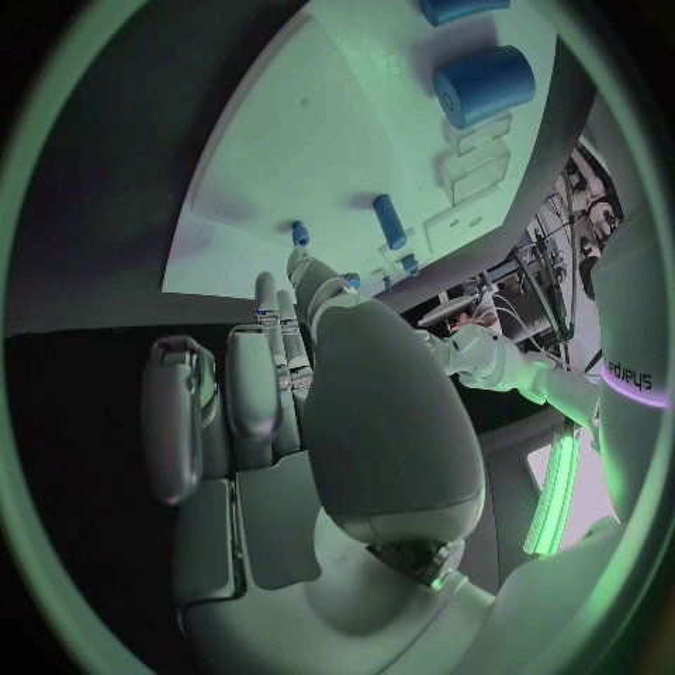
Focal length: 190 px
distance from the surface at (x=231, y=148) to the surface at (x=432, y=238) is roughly 26.2cm
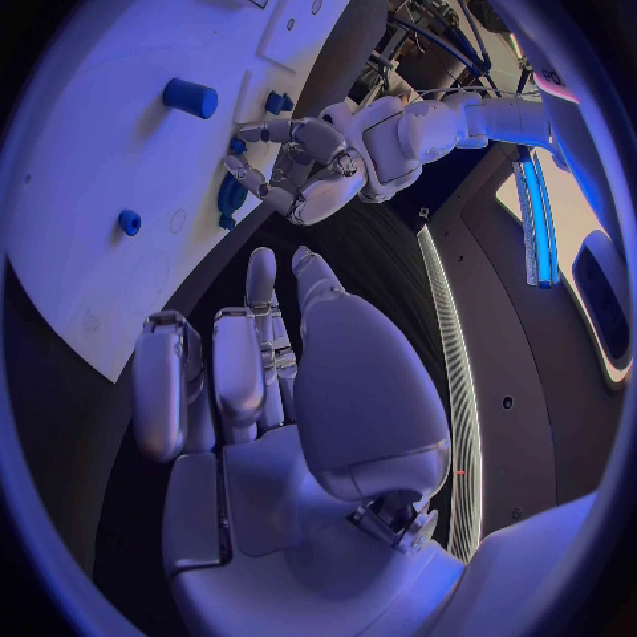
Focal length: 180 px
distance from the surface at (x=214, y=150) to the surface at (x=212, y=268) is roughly 20.1cm
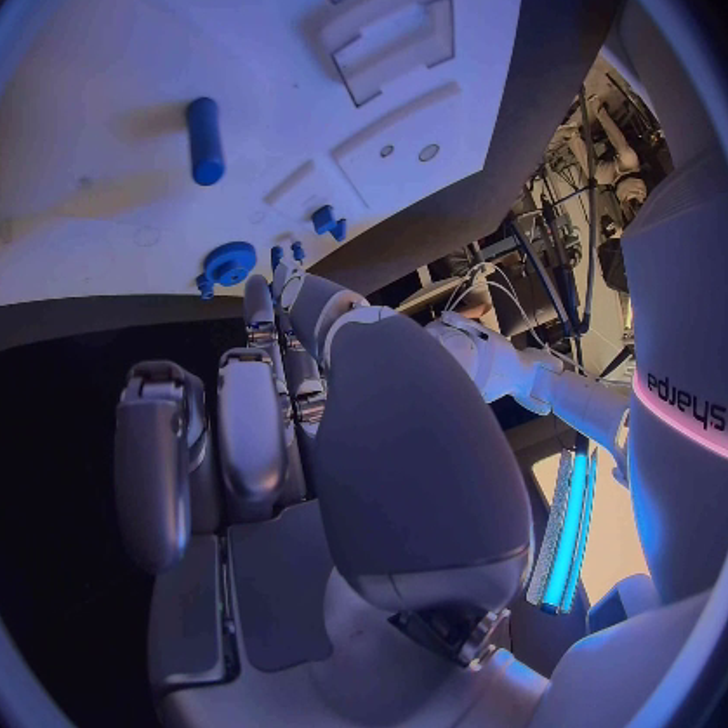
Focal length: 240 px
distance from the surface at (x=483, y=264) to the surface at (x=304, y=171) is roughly 126.8cm
